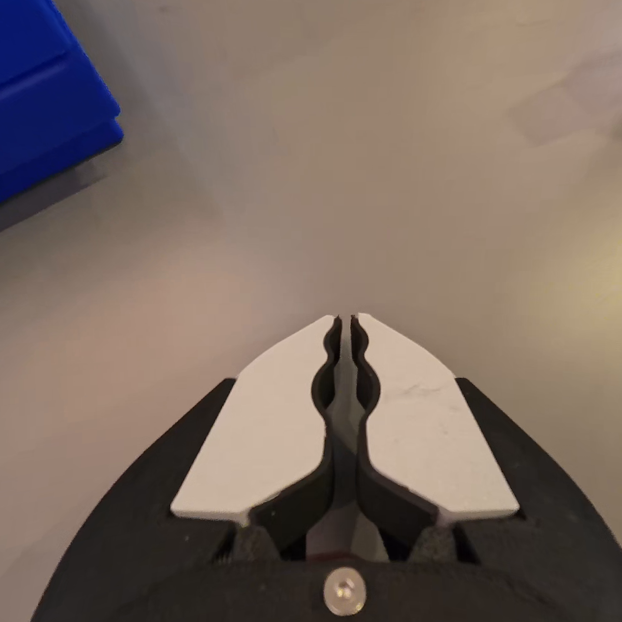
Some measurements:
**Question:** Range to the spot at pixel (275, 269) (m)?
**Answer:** ~0.167 m

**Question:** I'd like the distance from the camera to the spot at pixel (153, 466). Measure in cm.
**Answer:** ~7.2 cm

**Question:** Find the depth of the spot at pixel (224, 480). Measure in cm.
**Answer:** ~6.7 cm

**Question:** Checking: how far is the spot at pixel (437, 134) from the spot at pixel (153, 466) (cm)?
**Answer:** ~18.8 cm

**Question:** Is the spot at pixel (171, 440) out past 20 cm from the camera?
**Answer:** No

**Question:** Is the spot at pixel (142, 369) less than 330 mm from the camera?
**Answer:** Yes

